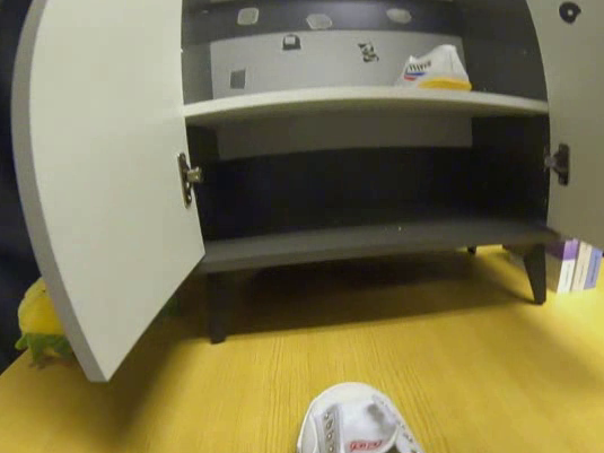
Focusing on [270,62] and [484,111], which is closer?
[484,111]

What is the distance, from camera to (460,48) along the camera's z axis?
1.952 feet

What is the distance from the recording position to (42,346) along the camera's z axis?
397mm

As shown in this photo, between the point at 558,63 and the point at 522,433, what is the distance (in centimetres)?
48.2

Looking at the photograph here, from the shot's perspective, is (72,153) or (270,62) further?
(270,62)

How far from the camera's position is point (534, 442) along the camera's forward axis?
0.684 feet

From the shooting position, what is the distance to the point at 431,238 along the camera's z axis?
0.406 meters

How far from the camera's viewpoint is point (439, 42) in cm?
60.0

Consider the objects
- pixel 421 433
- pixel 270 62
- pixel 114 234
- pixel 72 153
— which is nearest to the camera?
pixel 72 153

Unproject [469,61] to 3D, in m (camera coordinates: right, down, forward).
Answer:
(0.308, -0.382, 0.584)

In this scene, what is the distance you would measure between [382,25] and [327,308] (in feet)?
1.987

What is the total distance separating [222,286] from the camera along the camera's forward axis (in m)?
0.449

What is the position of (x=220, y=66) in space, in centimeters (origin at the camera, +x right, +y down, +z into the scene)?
(-15.3, -35.0, 61.2)

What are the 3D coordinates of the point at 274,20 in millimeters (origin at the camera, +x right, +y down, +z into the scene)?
(-57, -454, 590)

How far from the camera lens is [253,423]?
11.37 inches

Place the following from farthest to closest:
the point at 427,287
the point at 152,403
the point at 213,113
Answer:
the point at 427,287, the point at 213,113, the point at 152,403

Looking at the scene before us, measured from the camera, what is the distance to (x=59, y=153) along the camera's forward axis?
15.9cm

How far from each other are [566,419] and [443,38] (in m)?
0.737

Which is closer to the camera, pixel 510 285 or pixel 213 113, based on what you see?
pixel 213 113

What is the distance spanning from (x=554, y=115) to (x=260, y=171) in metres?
0.481

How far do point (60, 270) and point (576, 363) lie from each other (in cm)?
48.6

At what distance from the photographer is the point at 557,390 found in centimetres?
26.5

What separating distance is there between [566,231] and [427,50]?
472mm
